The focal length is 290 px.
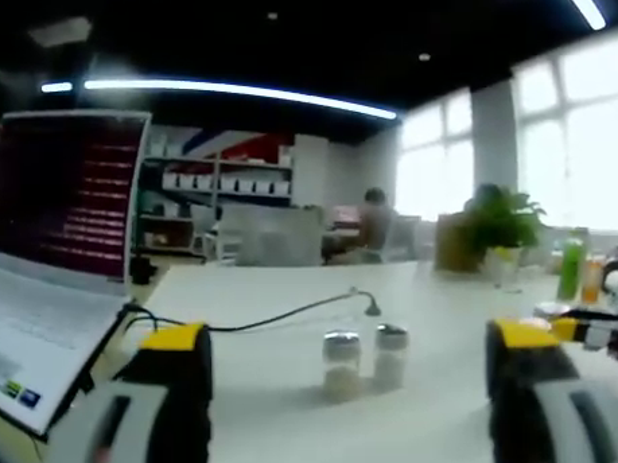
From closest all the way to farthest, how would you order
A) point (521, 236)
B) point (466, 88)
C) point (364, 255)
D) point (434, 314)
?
point (434, 314), point (521, 236), point (364, 255), point (466, 88)

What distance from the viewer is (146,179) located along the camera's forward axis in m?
3.26

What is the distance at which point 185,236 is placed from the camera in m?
4.82

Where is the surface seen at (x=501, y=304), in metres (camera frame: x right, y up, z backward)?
(0.518, -0.220, -0.626)

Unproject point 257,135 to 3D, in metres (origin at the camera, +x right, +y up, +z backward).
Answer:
(-1.018, 1.807, -5.112)

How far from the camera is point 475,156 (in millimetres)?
2761

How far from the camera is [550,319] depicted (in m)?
0.25

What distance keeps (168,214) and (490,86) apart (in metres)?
5.34

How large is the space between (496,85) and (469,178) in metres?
1.19

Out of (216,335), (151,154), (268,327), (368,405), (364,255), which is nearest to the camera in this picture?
(368,405)

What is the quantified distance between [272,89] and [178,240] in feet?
10.25

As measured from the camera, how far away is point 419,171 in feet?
12.58

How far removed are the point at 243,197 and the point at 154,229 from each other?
5.950 ft

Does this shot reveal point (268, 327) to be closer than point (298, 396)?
No

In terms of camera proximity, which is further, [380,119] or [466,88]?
[380,119]

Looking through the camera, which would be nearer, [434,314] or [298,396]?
[298,396]

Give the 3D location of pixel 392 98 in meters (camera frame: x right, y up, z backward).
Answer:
(1.295, 2.112, -3.987)

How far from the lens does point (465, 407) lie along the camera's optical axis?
0.858 feet

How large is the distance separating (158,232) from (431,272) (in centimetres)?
483.8

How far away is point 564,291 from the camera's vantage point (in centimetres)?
56.4

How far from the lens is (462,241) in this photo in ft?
3.56

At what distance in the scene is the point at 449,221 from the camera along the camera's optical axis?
3.766 feet

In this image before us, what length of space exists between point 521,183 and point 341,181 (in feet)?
12.14
